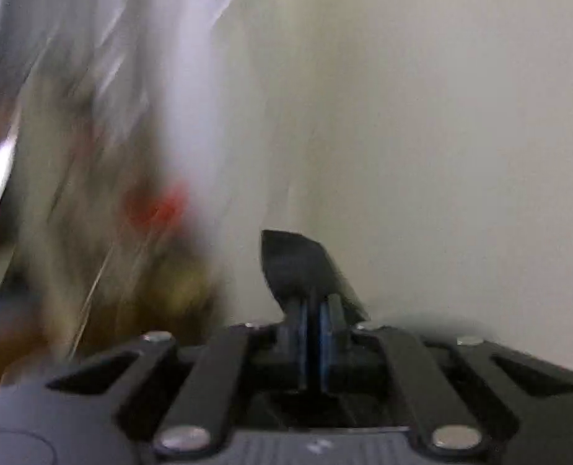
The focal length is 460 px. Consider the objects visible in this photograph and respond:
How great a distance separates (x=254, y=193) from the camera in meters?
0.82

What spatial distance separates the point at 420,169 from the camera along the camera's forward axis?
2.026 ft

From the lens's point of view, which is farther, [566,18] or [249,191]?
[249,191]

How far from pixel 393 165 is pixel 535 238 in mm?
253

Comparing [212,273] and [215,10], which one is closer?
[215,10]

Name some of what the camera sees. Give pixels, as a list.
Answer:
- black cloth (303, 264)

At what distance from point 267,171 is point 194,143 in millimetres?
178

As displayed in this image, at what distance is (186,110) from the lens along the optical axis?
0.88m

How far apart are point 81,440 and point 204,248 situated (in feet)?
2.88

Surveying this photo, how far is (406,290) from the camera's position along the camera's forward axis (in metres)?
0.70

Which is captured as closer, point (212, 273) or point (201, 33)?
point (201, 33)

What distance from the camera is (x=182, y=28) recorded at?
0.84 m

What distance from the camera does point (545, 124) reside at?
43.3cm

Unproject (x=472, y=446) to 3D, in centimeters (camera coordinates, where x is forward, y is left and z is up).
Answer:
(5.3, -2.4, -2.9)

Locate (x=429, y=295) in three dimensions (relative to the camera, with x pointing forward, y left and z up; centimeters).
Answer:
(65.6, -21.2, -9.6)

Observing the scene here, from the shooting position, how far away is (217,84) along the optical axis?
0.80m

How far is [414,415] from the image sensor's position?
0.06 meters

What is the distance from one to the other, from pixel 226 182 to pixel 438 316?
1.460 ft
